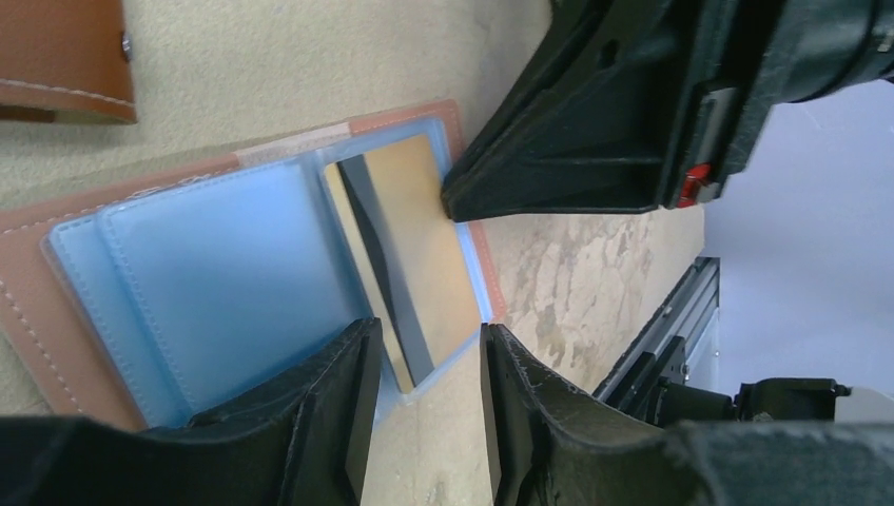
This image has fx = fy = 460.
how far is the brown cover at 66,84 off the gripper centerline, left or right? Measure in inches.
Left: 2.6 inches

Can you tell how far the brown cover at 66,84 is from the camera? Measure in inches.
About 3.4 inches

